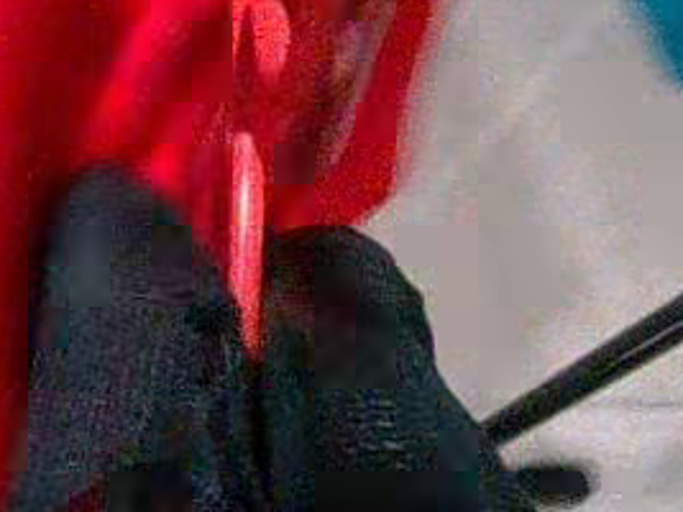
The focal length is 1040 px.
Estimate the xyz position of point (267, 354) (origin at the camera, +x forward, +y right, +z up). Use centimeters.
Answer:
(7.2, -0.5, -0.7)

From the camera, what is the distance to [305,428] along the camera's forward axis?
2.59 inches

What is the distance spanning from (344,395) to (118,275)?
19 millimetres

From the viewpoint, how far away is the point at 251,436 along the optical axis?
0.066 meters

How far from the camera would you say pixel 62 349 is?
2.72 inches

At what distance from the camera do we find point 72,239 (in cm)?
7.8

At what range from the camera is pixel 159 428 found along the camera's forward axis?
0.203 ft

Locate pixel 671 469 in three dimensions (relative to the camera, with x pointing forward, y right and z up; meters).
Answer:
(0.981, 0.281, -0.183)

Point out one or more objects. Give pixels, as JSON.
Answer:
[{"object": "slim red hanger", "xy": [249, 170]}]

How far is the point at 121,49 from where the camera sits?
10.8 centimetres

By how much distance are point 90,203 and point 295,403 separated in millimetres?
26

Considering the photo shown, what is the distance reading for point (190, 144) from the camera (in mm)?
108

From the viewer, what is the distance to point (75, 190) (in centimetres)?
8.9
